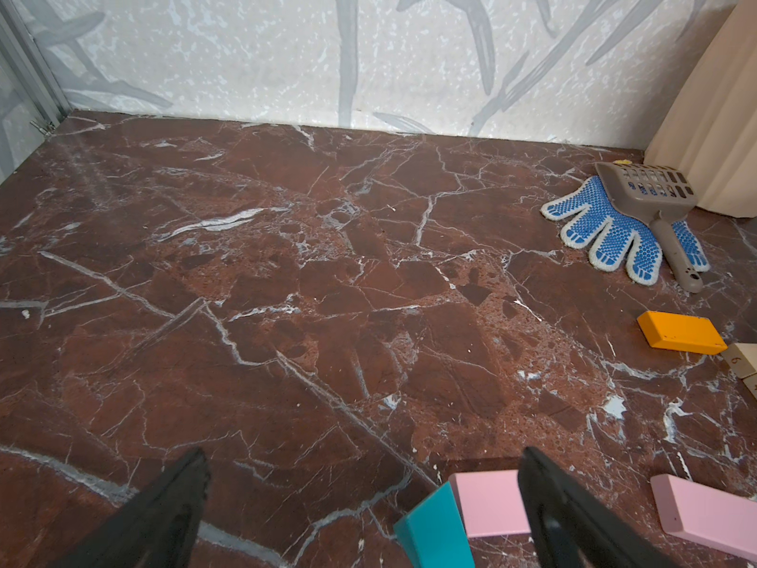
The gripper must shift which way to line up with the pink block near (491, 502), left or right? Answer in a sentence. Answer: Horizontally, the pink block near (491, 502) is offset from the gripper to the right.
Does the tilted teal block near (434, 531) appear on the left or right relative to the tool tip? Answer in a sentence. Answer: From the hand's current position, the tilted teal block near (434, 531) is to the right.
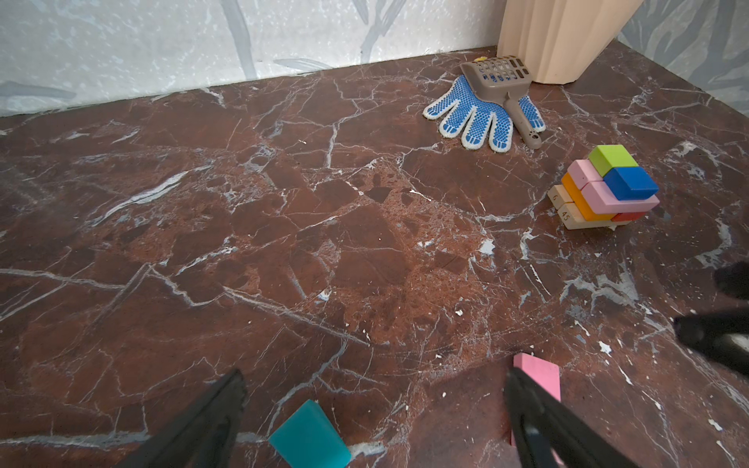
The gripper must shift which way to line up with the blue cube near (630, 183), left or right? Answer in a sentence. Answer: Horizontally, the blue cube near (630, 183) is offset from the gripper to the right.
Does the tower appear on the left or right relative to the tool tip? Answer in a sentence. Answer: From the hand's current position, the tower is to the right.
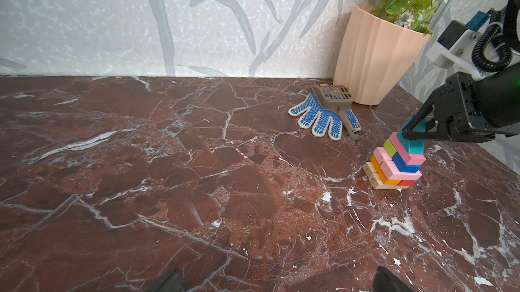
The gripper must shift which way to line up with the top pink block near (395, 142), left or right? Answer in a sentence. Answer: Horizontally, the top pink block near (395, 142) is offset from the gripper to the right.
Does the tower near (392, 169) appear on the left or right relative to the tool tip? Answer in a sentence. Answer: From the hand's current position, the tower near (392, 169) is to the right.
